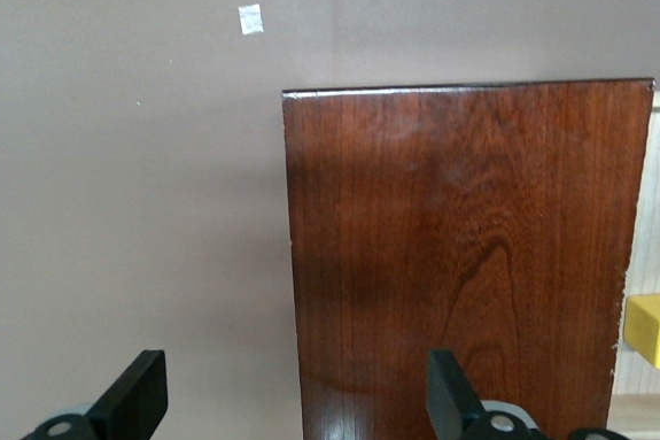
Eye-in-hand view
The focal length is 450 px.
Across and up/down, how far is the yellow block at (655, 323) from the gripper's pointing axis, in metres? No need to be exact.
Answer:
Shift 0.31m right and 0.08m down.
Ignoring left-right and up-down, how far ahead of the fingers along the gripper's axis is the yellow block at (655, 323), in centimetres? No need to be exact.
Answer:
23cm or so.
